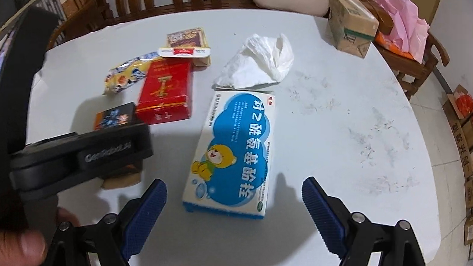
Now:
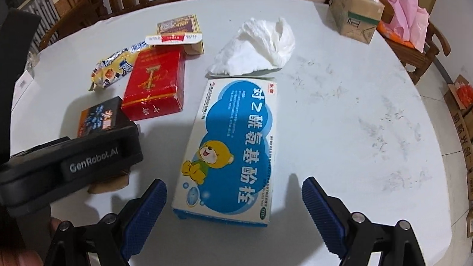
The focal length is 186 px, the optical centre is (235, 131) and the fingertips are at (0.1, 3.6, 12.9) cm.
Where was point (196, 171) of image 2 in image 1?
[204, 170]
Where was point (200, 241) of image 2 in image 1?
[205, 230]
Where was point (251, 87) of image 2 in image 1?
[253, 99]
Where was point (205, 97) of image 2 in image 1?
[212, 107]
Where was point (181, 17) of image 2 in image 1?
[189, 30]
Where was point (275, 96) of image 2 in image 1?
[273, 108]
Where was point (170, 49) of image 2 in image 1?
[180, 61]
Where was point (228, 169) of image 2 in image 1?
[231, 168]
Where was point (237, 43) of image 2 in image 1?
[241, 59]
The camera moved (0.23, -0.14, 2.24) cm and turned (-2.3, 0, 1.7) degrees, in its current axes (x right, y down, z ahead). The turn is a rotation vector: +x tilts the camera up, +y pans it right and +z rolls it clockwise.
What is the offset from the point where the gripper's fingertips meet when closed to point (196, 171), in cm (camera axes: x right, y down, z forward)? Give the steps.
Same point in image 1: (204, 170)
Lens distortion: small
Corrected for the turn = (204, 170) rotated by (2.3, 0, -1.7) degrees = (205, 163)
Disparity in x = 205 - 196 = 9 px, too small to triangulate
Estimated depth ≈ 11.6 cm
Right of the camera = (x - centre x) × depth / focal length = (196 - 235) × 11.6 / 186 = -2.4 cm
Down from the camera = (y - centre y) × depth / focal length = (171 - 131) × 11.6 / 186 = 2.5 cm
From the fingertips = (right, down, depth) - fingertips = (-2.4, 2.5, 11.6) - (0.1, 3.6, 12.9) = (-2.5, -1.1, -1.3) cm
Between the fingers? maybe
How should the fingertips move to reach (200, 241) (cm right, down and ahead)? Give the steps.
Same point in image 1: (205, 230)
Lens distortion: too large to triangulate
Estimated depth ≈ 11.1 cm
Right of the camera ≈ -2.4 cm
Down from the camera ≈ 7.7 cm
From the fingertips = (right, down, depth) - fingertips = (-2.4, 7.7, 11.1) - (0.1, 3.6, 12.9) = (-2.5, 4.1, -1.8) cm
Between the fingers? no
